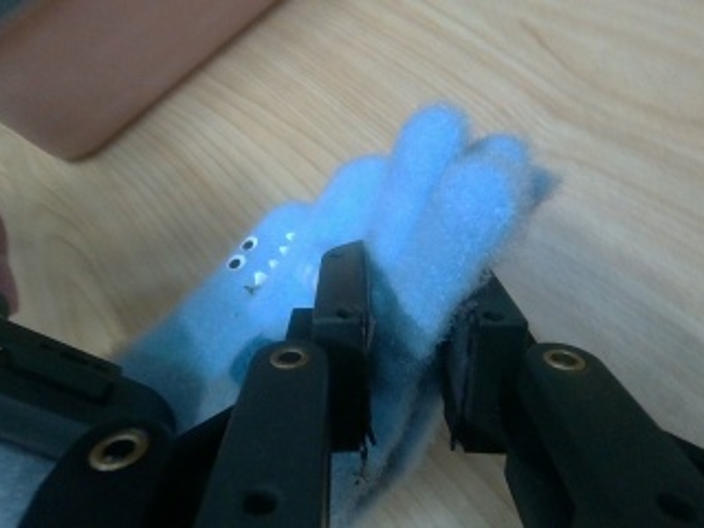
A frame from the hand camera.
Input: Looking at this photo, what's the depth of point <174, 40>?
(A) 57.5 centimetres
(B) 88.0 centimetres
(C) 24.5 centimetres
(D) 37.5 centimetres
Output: C
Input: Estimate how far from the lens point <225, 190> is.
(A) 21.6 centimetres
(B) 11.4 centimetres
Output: A
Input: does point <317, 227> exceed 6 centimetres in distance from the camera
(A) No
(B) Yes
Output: B
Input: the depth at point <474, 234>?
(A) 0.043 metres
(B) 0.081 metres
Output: B
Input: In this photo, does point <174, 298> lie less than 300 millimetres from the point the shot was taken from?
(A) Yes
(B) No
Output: A
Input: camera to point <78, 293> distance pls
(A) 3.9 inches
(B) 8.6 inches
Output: B
